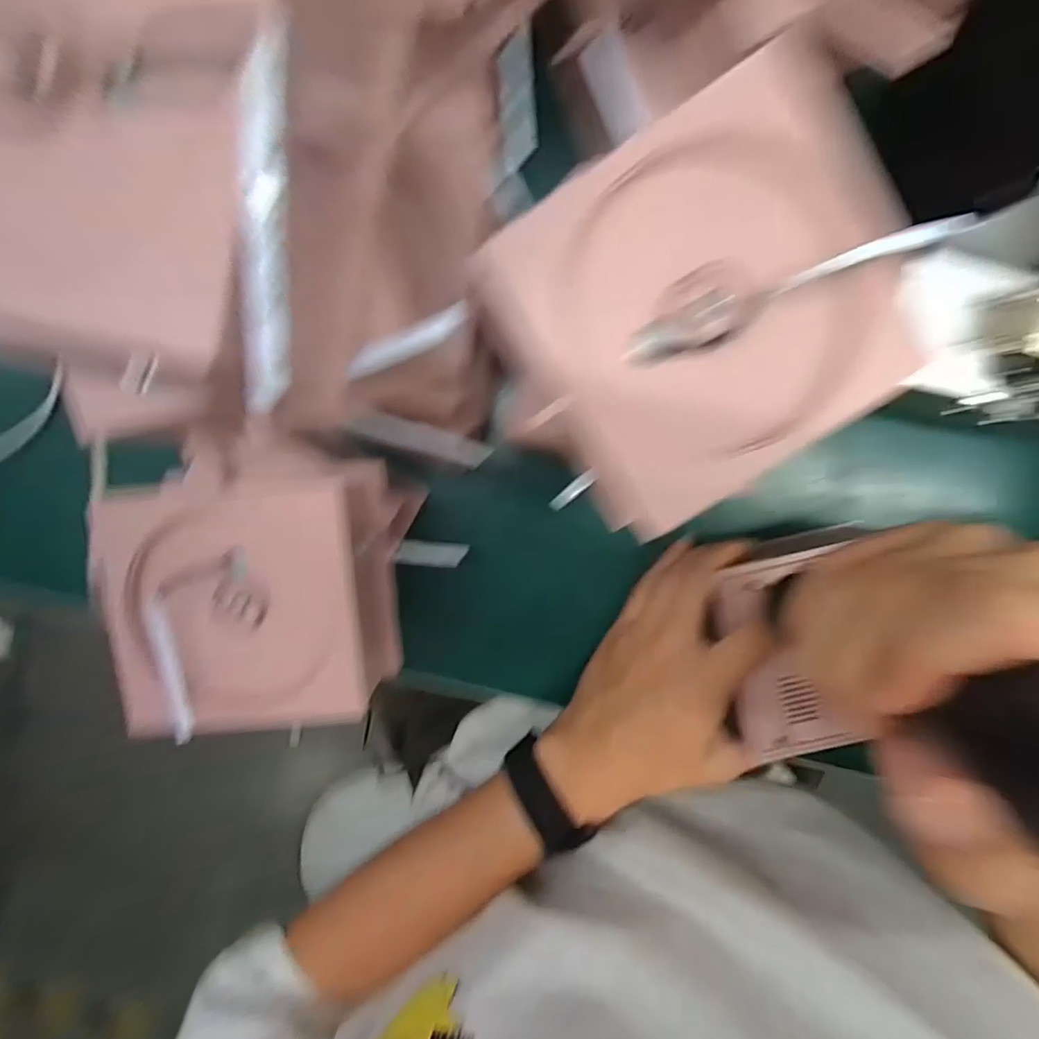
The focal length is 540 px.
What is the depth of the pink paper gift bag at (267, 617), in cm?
25.5
